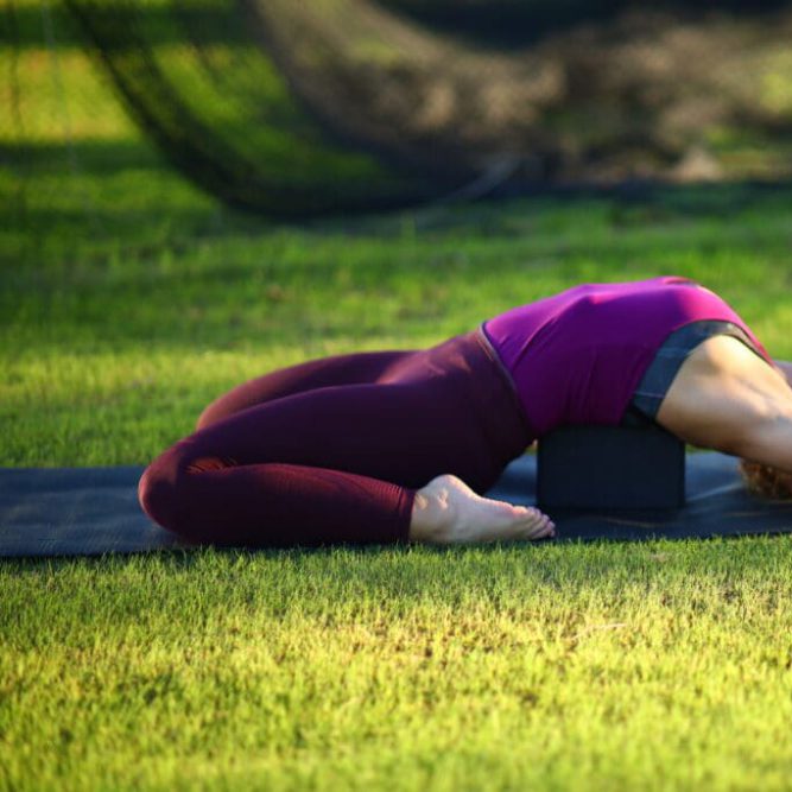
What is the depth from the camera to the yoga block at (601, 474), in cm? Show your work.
Edge pixels: (536, 470), (685, 468)
Physical size across the view: about 39.7 cm
Apparent size = sqrt((685 - 536)^2 + (470 - 468)^2) = 149 px
Focal length: about 2790 px
Depth = focal length * physical size / apparent size = 2790 * 39.7 / 149 = 743.4 cm
